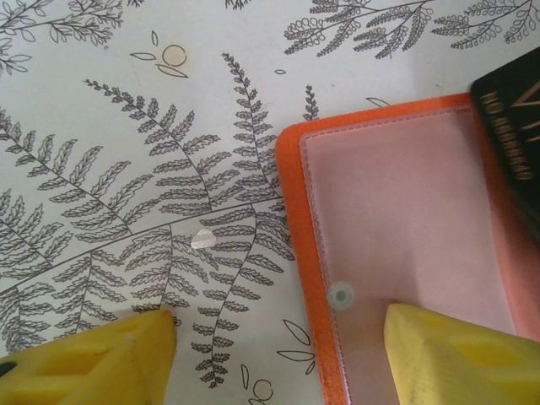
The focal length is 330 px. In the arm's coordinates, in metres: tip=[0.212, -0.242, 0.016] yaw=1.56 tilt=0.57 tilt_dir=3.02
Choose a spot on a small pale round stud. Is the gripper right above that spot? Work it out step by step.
Small pale round stud: at (342, 291)
Spot straight below the gripper: (278, 320)
Offset right in the image ~ 0.019 m
Offset up in the image ~ 0.008 m
Image right, in the arm's axes = (cos(yaw), sin(yaw)) = (cos(1.56), sin(1.56)) = (0.011, 1.000)
Image up, in the arm's axes = (-sin(yaw), cos(yaw)) = (-1.000, 0.011)
Move = offset right * image right + offset up * image up = 0.019 * (0.011, 1.000) + 0.008 * (-1.000, 0.011) = (-0.008, 0.019) m
Goal = tip + move = (0.212, -0.242) + (-0.008, 0.019) = (0.204, -0.223) m
Distance to move = sqrt((-0.008)**2 + 0.019**2) = 0.021 m
Lined up (within 0.02 m)? 0.021 >= 0.02, so no
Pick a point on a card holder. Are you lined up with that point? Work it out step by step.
Card holder: at (400, 214)
Spot straight below the gripper: (278, 320)
Offset right in the image ~ 0.037 m
Offset up in the image ~ 0.030 m
Image right, in the arm's axes = (cos(yaw), sin(yaw)) = (cos(1.56), sin(1.56)) = (0.011, 1.000)
Image up, in the arm's axes = (-sin(yaw), cos(yaw)) = (-1.000, 0.011)
Move = offset right * image right + offset up * image up = 0.037 * (0.011, 1.000) + 0.030 * (-1.000, 0.011) = (-0.030, 0.037) m
Goal = tip + move = (0.212, -0.242) + (-0.030, 0.037) = (0.182, -0.205) m
Distance to move = sqrt((-0.030)**2 + 0.037**2) = 0.048 m
Lined up (within 0.02 m)? 0.048 >= 0.02, so no
